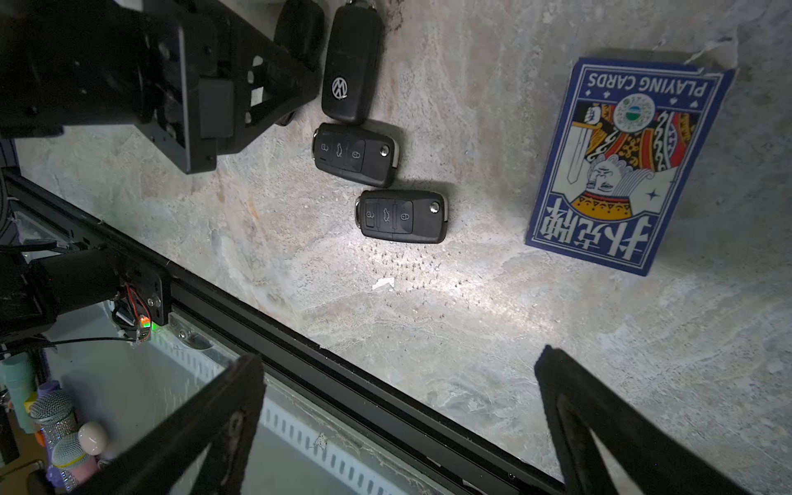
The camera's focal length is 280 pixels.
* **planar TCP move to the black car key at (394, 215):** 5 millimetres to the left, then 19 millimetres up
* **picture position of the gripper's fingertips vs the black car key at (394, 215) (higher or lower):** lower
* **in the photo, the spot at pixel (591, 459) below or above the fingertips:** below
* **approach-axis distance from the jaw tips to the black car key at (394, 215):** 119 millimetres
